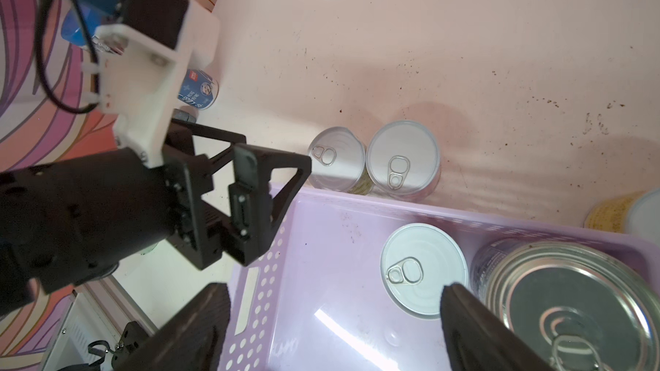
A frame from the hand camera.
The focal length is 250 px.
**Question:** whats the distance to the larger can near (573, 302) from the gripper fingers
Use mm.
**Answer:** 151 millimeters.

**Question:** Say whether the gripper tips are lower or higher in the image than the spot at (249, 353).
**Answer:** Higher.

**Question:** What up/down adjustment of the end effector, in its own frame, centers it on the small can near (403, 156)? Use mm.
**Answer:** Down 26 millimeters.

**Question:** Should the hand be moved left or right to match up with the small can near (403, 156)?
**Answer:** Right.

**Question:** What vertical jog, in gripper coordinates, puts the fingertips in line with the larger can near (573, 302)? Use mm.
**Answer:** Down 49 millimeters.

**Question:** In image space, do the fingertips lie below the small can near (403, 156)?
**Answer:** Yes.

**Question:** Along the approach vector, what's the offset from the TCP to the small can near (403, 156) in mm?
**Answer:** 169 millimeters.

